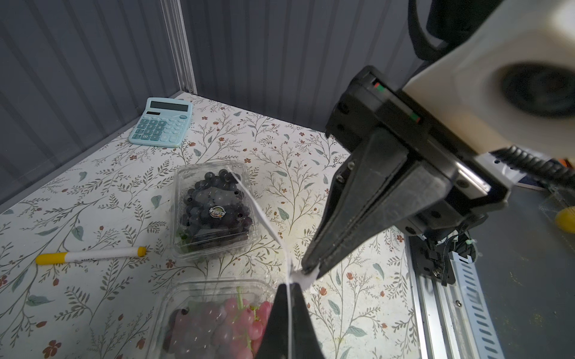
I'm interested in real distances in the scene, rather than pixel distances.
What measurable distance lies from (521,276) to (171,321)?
61.8 centimetres

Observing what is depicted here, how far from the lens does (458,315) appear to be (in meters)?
0.333

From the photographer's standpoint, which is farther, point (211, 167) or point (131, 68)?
point (131, 68)

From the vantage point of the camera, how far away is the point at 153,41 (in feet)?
1.888

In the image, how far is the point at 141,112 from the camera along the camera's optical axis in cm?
60.1

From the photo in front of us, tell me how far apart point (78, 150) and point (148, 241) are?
321 mm

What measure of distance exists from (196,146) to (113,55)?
275 millimetres

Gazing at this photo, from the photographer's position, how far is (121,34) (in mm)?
488

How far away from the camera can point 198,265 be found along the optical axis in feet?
1.086

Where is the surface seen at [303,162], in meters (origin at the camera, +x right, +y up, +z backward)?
(0.042, 0.040, -0.531)

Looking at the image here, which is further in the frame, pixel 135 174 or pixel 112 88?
pixel 112 88

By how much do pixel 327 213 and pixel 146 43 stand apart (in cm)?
69.8

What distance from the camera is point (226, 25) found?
0.580 meters

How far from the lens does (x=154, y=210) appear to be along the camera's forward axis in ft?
1.262

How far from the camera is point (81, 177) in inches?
16.08

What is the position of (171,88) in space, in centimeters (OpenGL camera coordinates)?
(-39.5, 28.8, -68.4)

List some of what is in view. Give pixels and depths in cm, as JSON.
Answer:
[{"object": "blueberry box", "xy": [214, 205], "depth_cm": 33.4}, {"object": "yellow-capped marker", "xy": [90, 254], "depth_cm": 30.7}]

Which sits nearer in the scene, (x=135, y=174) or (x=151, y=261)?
(x=151, y=261)
